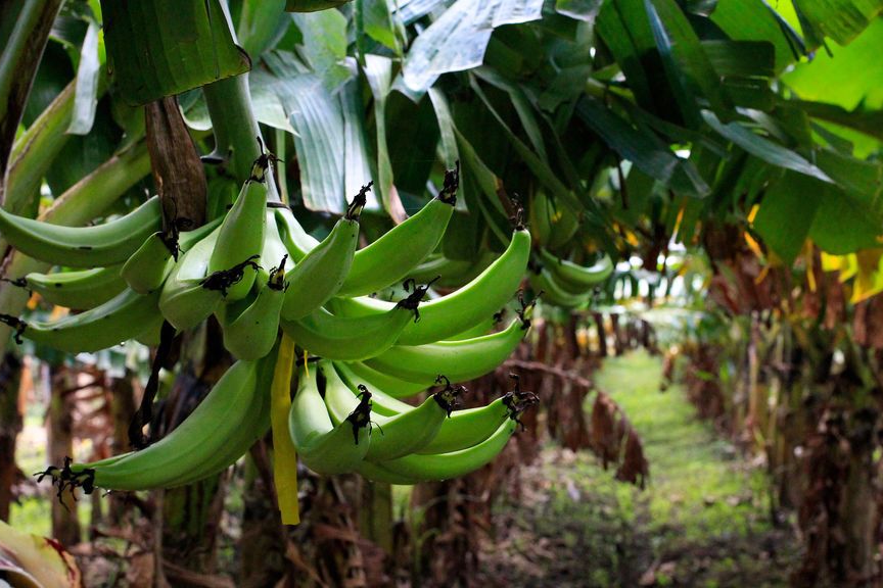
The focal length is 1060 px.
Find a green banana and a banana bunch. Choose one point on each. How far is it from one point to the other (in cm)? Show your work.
Green banana: pixel (179, 442), depth ≈ 115.0 cm
Banana bunch: pixel (296, 308), depth ≈ 111.9 cm
Offset in the image plane ≈ 19.5 cm
Depth offset = 115.0 − 111.9 = 3.1 cm
Total distance = √(offset in the image plane² + depth offset²) = √(19.5² + 3.1²) = 19.7 cm
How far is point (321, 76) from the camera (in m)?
1.653
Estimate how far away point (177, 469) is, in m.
1.147
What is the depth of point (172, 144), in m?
1.196
